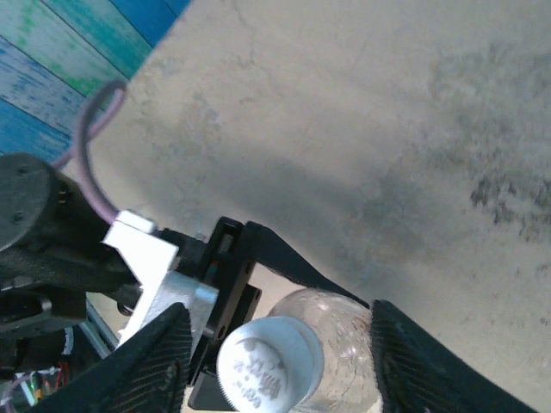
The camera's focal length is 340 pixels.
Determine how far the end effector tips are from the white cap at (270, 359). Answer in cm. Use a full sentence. The white cap at (270, 359) lies roughly 1.8 centimetres from the fingertips.
